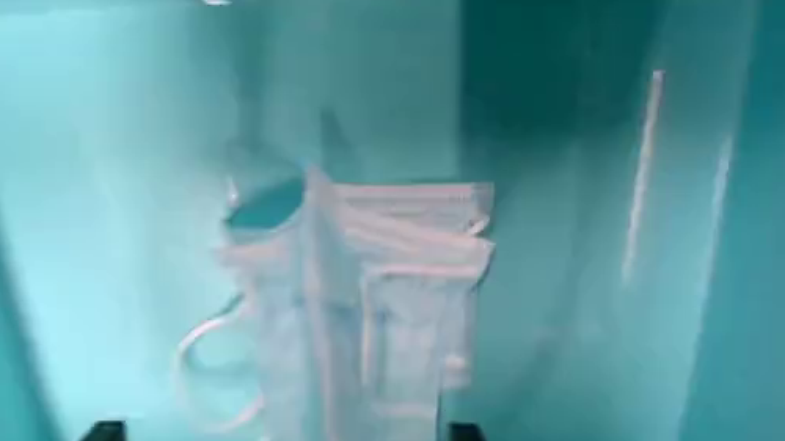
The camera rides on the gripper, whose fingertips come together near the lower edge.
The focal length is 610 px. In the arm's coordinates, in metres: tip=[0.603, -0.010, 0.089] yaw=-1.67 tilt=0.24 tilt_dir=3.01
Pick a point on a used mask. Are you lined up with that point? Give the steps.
Used mask: at (344, 325)
Where the gripper would land: (305, 302)
Gap right in the image ≈ 0.014 m
Gap up in the image ≈ -0.011 m
Image right, in the arm's axes = (cos(yaw), sin(yaw)) = (cos(-1.67), sin(-1.67)) = (-0.099, -0.995)
Image up, in the arm's axes = (-sin(yaw), cos(yaw)) = (0.995, -0.099)
Move = gap right · image right + gap up · image up = 0.014 · (-0.099, -0.995) + (-0.011) · (0.995, -0.099) = (-0.012, -0.013) m
Target = tip + move = (0.603, -0.010) + (-0.012, -0.013) = (0.591, -0.023) m
Distance to move = √((-0.012)² + (-0.013)²) = 0.018 m
Lined up (within 0.02 m)? 0.018 < 0.02, so yes
